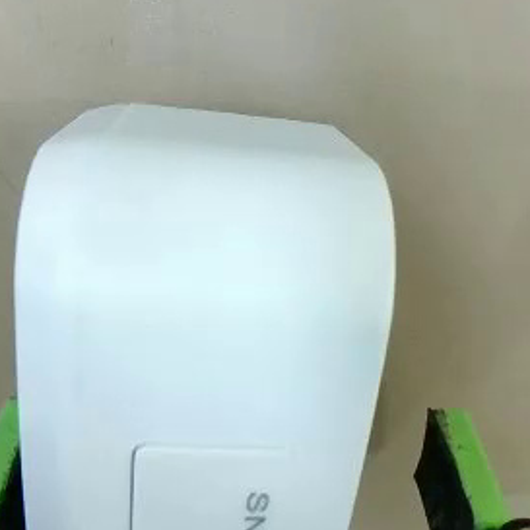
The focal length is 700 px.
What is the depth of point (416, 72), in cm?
14.2
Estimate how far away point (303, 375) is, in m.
0.086
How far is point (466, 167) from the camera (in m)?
0.146
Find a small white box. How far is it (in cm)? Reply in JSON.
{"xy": [202, 309], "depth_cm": 8.2}
